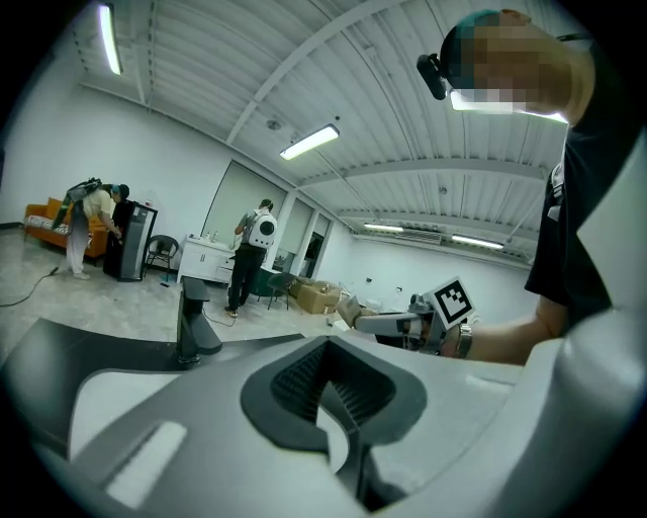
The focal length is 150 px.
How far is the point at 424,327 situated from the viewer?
0.204 m

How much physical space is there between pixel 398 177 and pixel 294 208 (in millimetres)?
2615

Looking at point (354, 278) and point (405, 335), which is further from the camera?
point (354, 278)

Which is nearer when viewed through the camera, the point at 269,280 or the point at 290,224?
the point at 269,280

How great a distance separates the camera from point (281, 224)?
3585 mm

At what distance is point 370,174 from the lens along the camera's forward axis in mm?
2206

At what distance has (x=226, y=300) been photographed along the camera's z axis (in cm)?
214.3

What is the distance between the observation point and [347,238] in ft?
15.956

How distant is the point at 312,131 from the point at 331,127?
629 mm

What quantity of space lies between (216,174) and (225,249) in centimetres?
153.5

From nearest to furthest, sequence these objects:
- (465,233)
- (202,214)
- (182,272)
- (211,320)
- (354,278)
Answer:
(211,320)
(182,272)
(202,214)
(465,233)
(354,278)

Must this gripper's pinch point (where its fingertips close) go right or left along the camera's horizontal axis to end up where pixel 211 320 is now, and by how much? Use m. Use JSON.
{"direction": "left", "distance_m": 1.332}

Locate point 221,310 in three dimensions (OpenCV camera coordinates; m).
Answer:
(-1.409, 0.678, 1.815)

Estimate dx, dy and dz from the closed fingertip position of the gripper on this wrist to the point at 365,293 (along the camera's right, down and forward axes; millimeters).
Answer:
(1270, 983, 4516)

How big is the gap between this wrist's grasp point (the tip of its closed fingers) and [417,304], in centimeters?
20.3

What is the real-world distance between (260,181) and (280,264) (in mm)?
2141

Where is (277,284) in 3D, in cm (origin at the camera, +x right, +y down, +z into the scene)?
(-82.0, 41.9, 258.1)

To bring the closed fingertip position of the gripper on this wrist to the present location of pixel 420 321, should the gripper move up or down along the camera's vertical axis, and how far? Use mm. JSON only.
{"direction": "down", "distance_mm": 40}

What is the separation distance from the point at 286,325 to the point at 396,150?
2991 millimetres

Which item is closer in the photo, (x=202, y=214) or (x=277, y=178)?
(x=202, y=214)

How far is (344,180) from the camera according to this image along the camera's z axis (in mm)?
2550

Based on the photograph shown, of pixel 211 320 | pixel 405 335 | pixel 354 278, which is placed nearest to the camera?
pixel 405 335

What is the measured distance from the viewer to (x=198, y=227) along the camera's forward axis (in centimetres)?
238.3

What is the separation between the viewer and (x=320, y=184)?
3.025 metres

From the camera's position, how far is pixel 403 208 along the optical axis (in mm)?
3204

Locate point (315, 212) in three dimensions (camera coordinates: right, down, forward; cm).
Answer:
(-24.5, -136.3, 422.2)

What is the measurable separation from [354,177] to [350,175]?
84 millimetres
